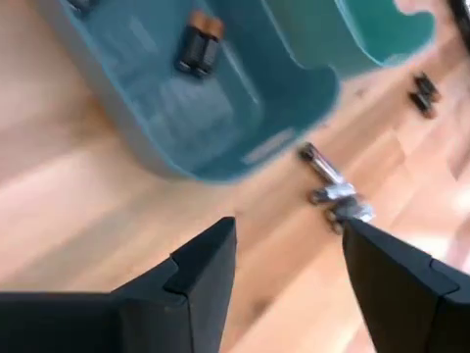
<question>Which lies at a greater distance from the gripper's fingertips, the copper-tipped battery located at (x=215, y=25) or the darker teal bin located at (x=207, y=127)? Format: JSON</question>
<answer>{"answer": "copper-tipped battery"}</answer>
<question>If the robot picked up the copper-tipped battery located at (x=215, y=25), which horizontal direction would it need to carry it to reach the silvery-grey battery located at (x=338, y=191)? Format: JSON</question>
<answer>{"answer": "right"}</answer>
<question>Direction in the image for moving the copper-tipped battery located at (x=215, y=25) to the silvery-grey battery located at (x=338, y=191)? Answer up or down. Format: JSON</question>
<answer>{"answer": "down"}</answer>
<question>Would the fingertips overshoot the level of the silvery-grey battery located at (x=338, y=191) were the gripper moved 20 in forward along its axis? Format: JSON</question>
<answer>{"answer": true}</answer>
